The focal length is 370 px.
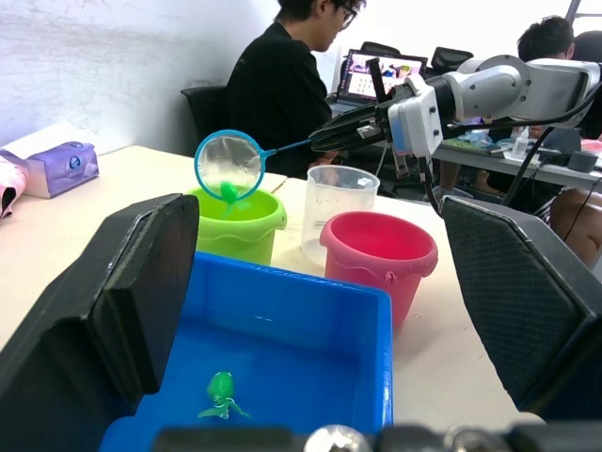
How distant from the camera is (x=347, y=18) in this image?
1.056 meters

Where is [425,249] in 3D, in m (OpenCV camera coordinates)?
(0.114, 0.023, 0.329)

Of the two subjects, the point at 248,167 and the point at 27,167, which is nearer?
the point at 248,167

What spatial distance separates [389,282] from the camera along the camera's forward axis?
0.985ft

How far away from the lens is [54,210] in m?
0.522

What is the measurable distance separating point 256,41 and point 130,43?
0.328m

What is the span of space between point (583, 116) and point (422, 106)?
0.166m

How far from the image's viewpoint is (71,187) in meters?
0.594

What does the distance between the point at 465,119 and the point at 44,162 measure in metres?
0.563

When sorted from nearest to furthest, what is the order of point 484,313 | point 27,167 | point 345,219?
point 484,313 < point 345,219 < point 27,167

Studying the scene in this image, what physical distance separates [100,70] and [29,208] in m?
0.351

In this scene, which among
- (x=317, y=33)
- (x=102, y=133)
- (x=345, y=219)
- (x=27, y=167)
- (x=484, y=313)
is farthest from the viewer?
(x=317, y=33)

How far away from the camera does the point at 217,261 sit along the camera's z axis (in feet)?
0.983

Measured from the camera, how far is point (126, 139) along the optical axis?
81.3cm

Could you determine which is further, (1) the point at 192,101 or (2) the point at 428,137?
(1) the point at 192,101

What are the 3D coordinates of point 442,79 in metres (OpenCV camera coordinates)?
(0.136, -0.136, 0.345)

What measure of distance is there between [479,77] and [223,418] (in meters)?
0.349

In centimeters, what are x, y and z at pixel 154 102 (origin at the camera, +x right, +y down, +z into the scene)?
(-33.9, -28.5, 86.3)

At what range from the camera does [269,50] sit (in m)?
0.942

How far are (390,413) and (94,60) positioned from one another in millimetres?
803

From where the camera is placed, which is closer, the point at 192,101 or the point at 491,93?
the point at 491,93

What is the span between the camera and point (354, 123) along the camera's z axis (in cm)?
34.6

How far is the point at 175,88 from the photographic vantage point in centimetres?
91.1
